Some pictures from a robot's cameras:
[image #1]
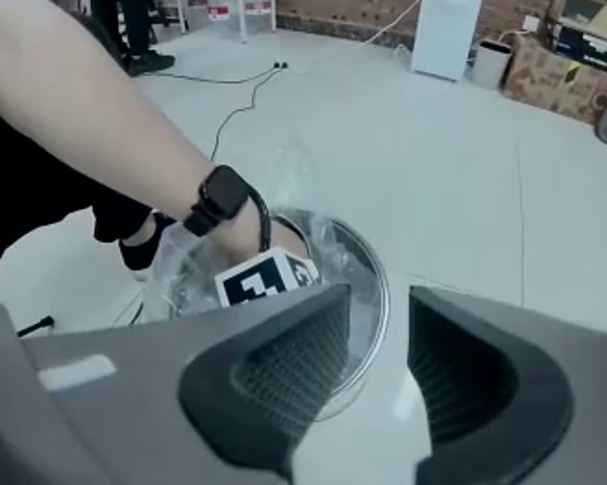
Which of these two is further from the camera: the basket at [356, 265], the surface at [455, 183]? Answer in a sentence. The surface at [455, 183] is the farther one.
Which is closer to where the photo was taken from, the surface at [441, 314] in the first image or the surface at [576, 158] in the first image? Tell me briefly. the surface at [441, 314] in the first image
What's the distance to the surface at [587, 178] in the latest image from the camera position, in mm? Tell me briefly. 695 mm, roughly.
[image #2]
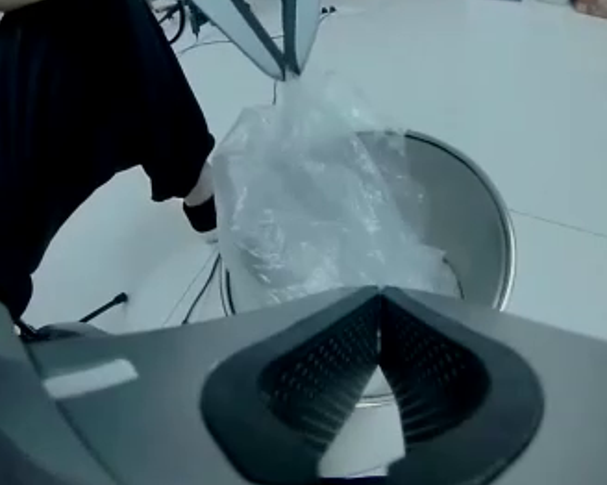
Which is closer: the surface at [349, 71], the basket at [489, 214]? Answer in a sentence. The closer one is the basket at [489, 214].
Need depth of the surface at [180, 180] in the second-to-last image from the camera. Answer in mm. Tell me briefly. Depth: 244 mm.
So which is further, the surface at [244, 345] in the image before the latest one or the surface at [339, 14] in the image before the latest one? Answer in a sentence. I think the surface at [339, 14] in the image before the latest one.
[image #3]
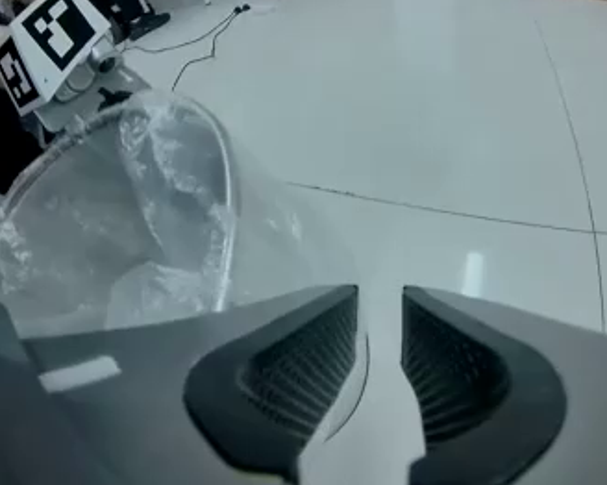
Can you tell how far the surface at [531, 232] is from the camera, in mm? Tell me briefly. Approximately 320 mm.
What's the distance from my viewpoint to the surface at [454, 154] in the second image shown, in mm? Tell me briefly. 223 mm or so.
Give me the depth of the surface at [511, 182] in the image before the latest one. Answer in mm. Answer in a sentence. It's about 468 mm away.
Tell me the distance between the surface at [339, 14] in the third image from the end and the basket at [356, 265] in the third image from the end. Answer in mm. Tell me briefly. Just about 1979 mm.
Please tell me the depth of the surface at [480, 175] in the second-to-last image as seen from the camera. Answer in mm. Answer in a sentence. Its depth is about 203 mm.
